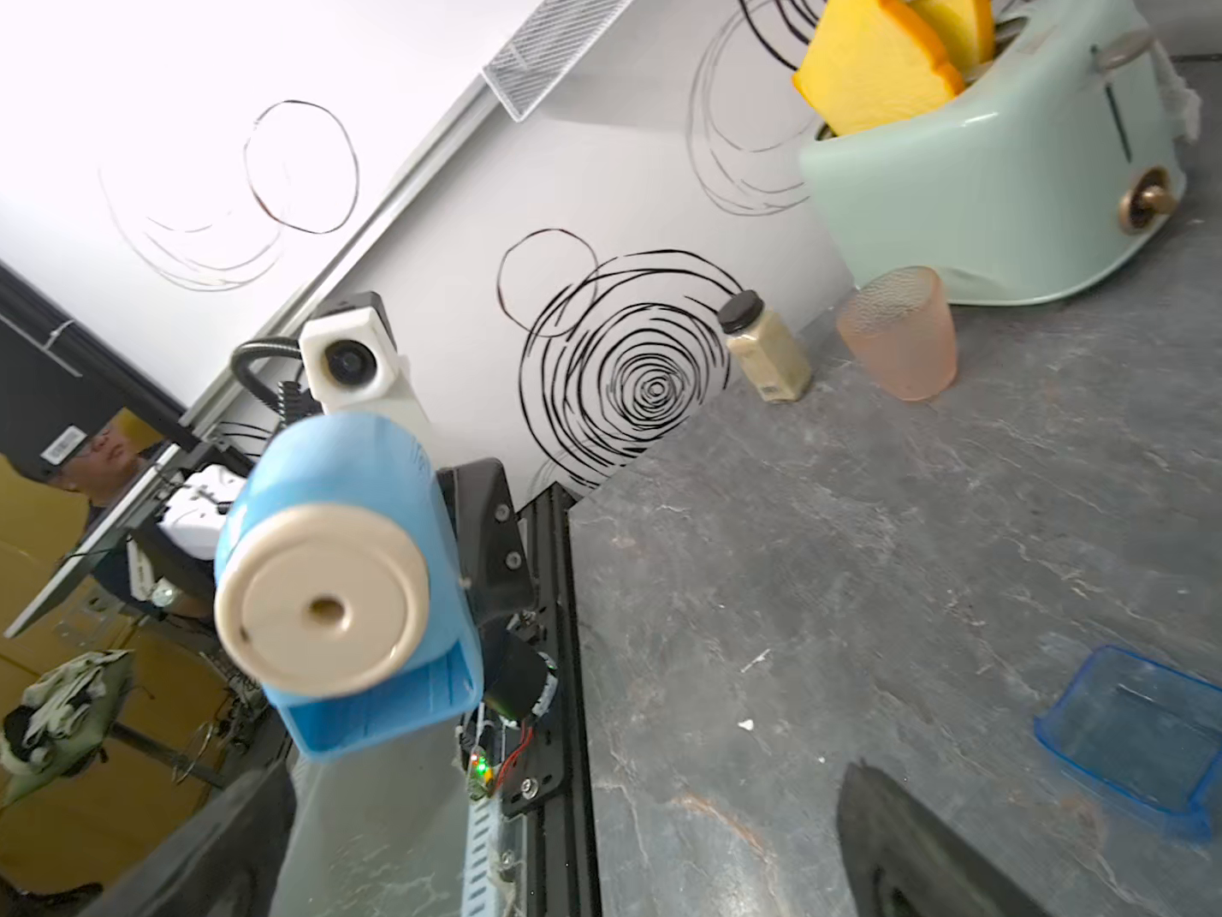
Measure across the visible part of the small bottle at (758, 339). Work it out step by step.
Real size ≈ 11.4 cm
Edge pixels: (731, 298), (798, 398)
Size in pixels = √((798 - 731)² + (398 - 298)²) = 120 px
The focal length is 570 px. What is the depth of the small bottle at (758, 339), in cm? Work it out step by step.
Distance from the camera = focal length × real size / size in pixels = 570 × 11.4 / 120 = 54.1 cm
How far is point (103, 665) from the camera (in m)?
2.26
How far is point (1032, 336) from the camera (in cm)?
43.1
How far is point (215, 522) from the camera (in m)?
0.44
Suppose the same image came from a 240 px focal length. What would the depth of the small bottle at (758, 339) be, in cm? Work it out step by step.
Distance from the camera = focal length × real size / size in pixels = 240 × 11.4 / 120 = 22.8 cm
